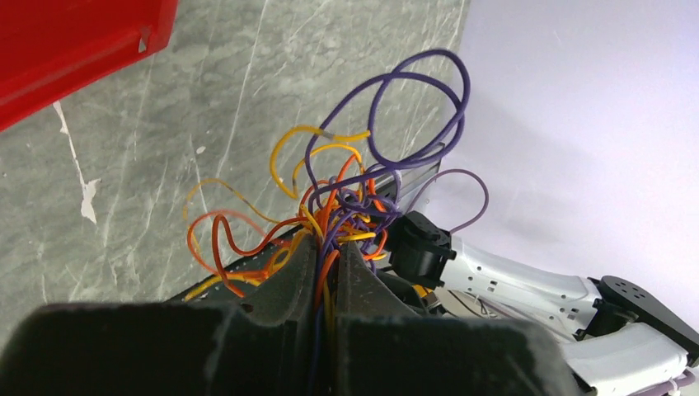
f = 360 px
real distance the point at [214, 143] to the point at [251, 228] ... 111 mm.
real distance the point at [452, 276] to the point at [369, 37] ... 317 mm.
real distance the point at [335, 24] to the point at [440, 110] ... 374 mm.
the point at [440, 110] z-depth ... 675 mm.
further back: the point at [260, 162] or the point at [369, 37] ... The point at [369, 37].
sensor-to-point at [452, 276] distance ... 474 mm.
